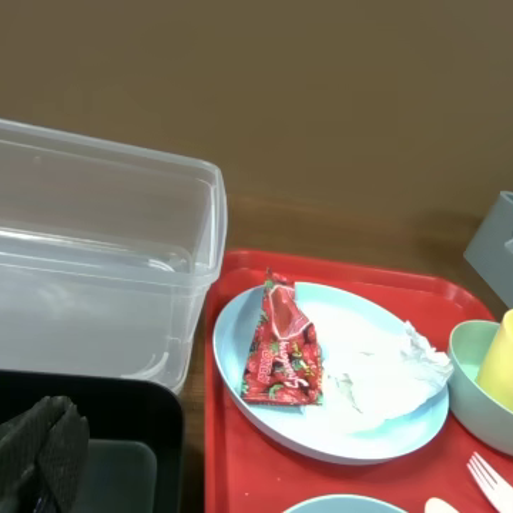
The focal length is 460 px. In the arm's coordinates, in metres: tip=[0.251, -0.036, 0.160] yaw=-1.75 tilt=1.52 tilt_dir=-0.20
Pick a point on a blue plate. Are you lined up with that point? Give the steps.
Blue plate: at (329, 305)
Where the gripper would land if lowered straight down: below the picture
Gap right in the picture ≈ 0.068 m
Gap up in the picture ≈ 0.289 m
Picture right, in the arm's axes = (cos(yaw), sin(yaw)) = (cos(-1.75), sin(-1.75)) = (-0.178, -0.984)
Picture up, in the arm's axes = (-sin(yaw), cos(yaw)) = (0.984, -0.178)
Move = gap right × picture right + gap up × picture up = 0.068 × (-0.178, -0.984) + 0.289 × (0.984, -0.178) = (0.272, -0.118) m
New position = tip + move = (0.251, -0.036) + (0.272, -0.118) = (0.523, -0.154) m
Distance to move = √(0.272² + (-0.118)²) = 0.296 m
Lined up (within 0.02 m)? 0.296 ≥ 0.02, so no
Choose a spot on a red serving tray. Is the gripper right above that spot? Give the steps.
Red serving tray: at (264, 478)
Where the gripper would land if lowered straight down: below the picture
Gap right in the picture ≈ 0.022 m
Gap up in the picture ≈ 0.108 m
Picture right, in the arm's axes = (cos(yaw), sin(yaw)) = (cos(-1.75), sin(-1.75)) = (-0.178, -0.984)
Picture up, in the arm's axes = (-sin(yaw), cos(yaw)) = (0.984, -0.178)
Move = gap right × picture right + gap up × picture up = 0.022 × (-0.178, -0.984) + 0.108 × (0.984, -0.178) = (0.102, -0.041) m
New position = tip + move = (0.251, -0.036) + (0.102, -0.041) = (0.353, -0.077) m
Distance to move = √(0.102² + (-0.041)²) = 0.110 m
Lined up (within 0.02 m)? 0.110 ≥ 0.02, so no
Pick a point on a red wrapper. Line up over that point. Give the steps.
Red wrapper: at (282, 375)
Where the gripper would land if lowered straight down: below the picture
Gap right in the picture ≈ 0.028 m
Gap up in the picture ≈ 0.184 m
Picture right, in the arm's axes = (cos(yaw), sin(yaw)) = (cos(-1.75), sin(-1.75)) = (-0.178, -0.984)
Picture up, in the arm's axes = (-sin(yaw), cos(yaw)) = (0.984, -0.178)
Move = gap right × picture right + gap up × picture up = 0.028 × (-0.178, -0.984) + 0.184 × (0.984, -0.178) = (0.176, -0.060) m
New position = tip + move = (0.251, -0.036) + (0.176, -0.060) = (0.427, -0.096) m
Distance to move = √(0.176² + (-0.060)²) = 0.186 m
Lined up before the move (within 0.02 m)? 0.186 ≥ 0.02, so no
